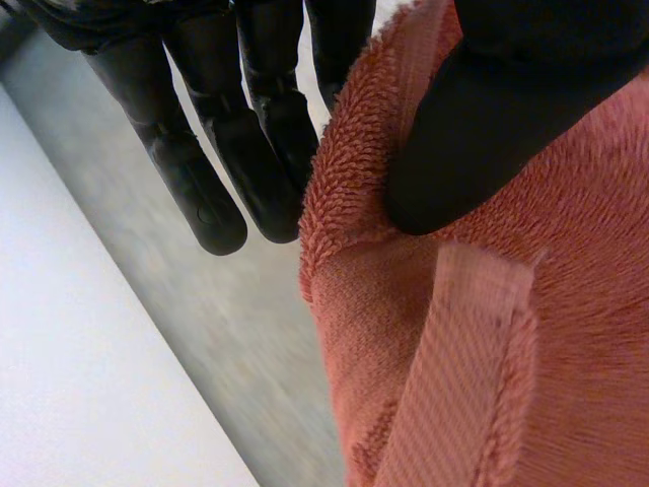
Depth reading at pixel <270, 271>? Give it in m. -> ~0.692 m
